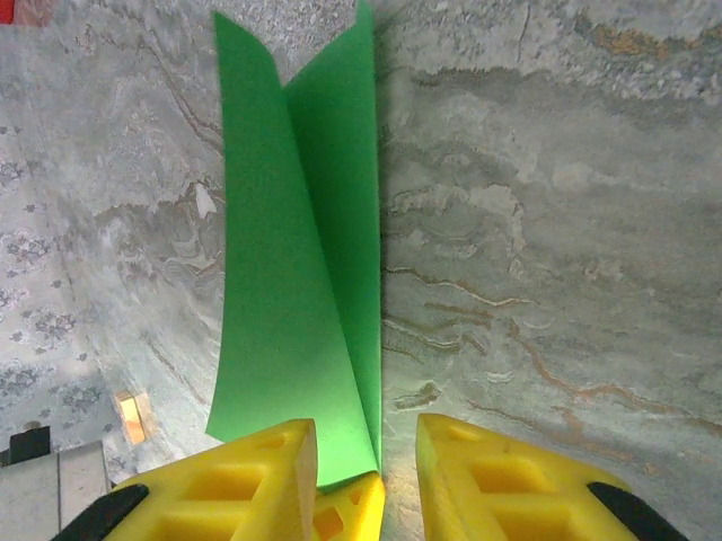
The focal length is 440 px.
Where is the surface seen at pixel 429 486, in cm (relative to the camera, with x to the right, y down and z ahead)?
(1.2, 3.9, 7.9)

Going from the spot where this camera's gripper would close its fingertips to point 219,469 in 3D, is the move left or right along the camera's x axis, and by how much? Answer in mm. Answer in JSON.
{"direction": "left", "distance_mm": 24}

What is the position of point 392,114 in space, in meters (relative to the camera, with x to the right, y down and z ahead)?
(0.008, -0.044, 0.123)

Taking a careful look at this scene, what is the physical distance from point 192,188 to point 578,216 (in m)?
0.197

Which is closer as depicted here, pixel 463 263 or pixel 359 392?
pixel 463 263

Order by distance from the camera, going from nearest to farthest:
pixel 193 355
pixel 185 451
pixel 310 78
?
1. pixel 310 78
2. pixel 193 355
3. pixel 185 451

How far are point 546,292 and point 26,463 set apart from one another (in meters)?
0.128

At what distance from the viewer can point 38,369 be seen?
24.59 inches

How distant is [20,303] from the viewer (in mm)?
619

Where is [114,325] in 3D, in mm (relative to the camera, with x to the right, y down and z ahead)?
(-275, 60, 484)

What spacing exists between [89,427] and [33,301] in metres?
0.205

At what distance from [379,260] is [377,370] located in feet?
0.132

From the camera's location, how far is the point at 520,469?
71 millimetres

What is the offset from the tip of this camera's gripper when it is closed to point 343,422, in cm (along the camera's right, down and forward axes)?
(-0.8, 1.8, 6.3)

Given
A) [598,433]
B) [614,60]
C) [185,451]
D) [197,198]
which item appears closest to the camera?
[614,60]

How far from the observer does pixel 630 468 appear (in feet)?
0.332

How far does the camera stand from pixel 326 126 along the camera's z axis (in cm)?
13.5

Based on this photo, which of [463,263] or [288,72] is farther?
[288,72]

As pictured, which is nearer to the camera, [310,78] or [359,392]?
[310,78]

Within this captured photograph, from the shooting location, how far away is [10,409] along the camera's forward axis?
0.601 metres

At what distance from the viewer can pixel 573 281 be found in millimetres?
99

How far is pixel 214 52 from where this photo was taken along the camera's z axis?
180 mm

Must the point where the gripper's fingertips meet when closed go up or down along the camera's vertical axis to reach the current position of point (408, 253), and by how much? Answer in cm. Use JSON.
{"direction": "up", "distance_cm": 4.1}

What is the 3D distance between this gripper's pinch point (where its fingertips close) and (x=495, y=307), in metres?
0.048

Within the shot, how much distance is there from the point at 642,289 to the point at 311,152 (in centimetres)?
9.9

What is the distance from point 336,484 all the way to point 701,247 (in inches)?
5.53

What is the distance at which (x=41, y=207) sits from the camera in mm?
640
